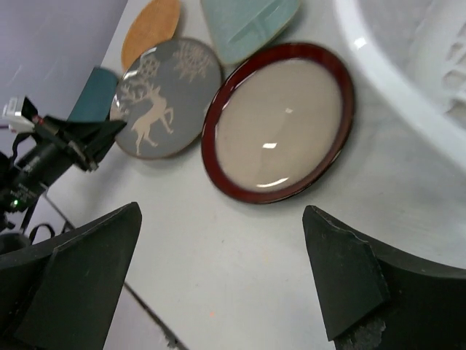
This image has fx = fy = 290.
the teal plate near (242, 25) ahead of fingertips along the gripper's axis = 36.6cm
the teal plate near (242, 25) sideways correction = 1.7cm to the right
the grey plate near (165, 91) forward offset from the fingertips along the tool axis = 33.1cm
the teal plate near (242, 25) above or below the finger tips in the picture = above
